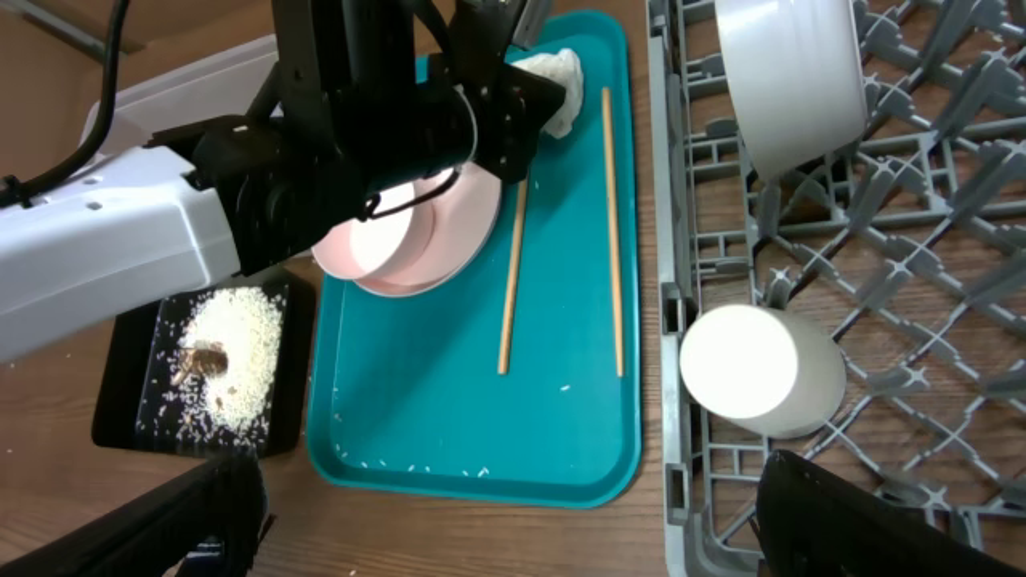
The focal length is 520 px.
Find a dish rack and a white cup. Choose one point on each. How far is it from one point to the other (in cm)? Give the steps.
Dish rack: pixel (874, 242), depth ≈ 32.5 cm
White cup: pixel (760, 359), depth ≈ 24.9 cm
Gap in the image plane ≈ 12.7 cm
Depth gap = 32.5 - 24.9 = 7.6 cm
Total distance = sqrt(gap in the image plane^2 + depth gap^2) = sqrt(12.7^2 + 7.6^2) = 14.8 cm
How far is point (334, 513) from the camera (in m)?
0.458
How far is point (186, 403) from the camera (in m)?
0.568
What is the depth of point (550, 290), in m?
0.420
